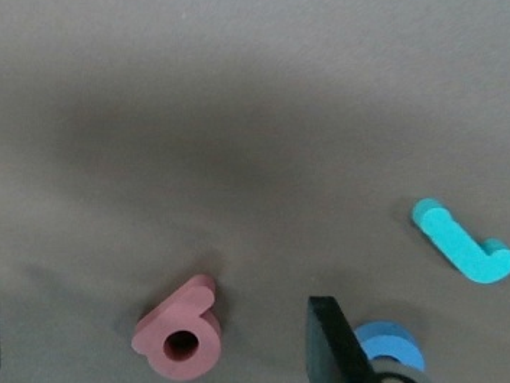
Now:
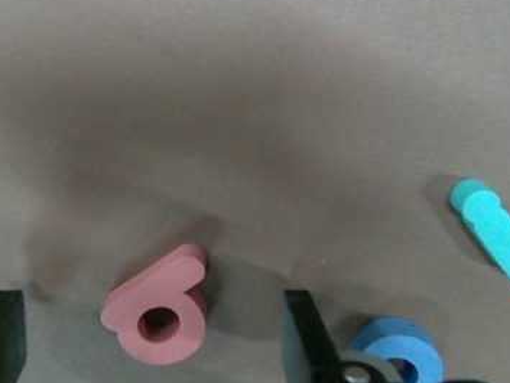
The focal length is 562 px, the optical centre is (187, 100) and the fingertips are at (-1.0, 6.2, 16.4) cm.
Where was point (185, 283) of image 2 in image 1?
[199, 308]
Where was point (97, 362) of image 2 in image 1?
[132, 382]
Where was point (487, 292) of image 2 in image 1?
[451, 292]
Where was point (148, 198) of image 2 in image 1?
[162, 239]
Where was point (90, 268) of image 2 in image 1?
[119, 302]
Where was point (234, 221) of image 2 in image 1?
[236, 251]
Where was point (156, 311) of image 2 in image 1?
[178, 334]
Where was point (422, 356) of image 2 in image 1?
[405, 351]
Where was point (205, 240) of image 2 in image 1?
[213, 270]
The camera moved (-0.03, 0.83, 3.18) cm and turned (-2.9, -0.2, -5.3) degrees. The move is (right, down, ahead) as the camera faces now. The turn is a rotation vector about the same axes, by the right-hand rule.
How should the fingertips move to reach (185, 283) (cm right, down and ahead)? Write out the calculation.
Match in image 1: (199, 308)
Lens distortion: small
With the camera's turn undone = (199, 308) rotated by (2.9, 0.2, 5.3) degrees = (183, 277)
Shift in y = 277 − 283 = -6 px, too small to triangulate
Depth by eye ≈ 14.7 cm
Right of the camera = (x − centre x) × depth / focal length = (185 − 187) × 14.7 / 562 = -0.1 cm
Down from the camera = (y − centre y) × depth / focal length = (283 − 100) × 14.7 / 562 = 4.8 cm
Offset = (right, down, depth) − fingertips = (-0.1, 4.8, 14.7) − (-1.0, 6.2, 16.4) = (0.9, -1.4, -1.7) cm
Between the fingers? maybe
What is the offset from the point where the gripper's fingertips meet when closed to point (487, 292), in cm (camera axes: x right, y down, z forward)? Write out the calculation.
Match in image 1: (451, 292)
Lens distortion: small
With the camera's turn undone = (451, 292) rotated by (2.9, 0.2, 5.3) degrees = (432, 284)
Shift in x = 432 − 487 = -55 px
Pixels from centre = 432 − 187 = 245 px
Depth = (focal length × move right − pixels from centre × move ahead) / shift = (562 × (-0.03) − 245 × 3.18) / (-55) = (-16.86 − 779.1) / (-55) = -795.96 / (-55) = 14.5 cm
Right of the camera = (x − centre x) × depth / focal length = (487 − 187) × 14.5 / 562 = 7.7 cm
Down from the camera = (y − centre y) × depth / focal length = (292 − 100) × 14.5 / 562 = 5.0 cm
Offset = (right, down, depth) − fingertips = (7.7, 5.0, 14.5) − (-1.0, 6.2, 16.4) = (8.7, -1.2, -1.9) cm
Between the fingers? no
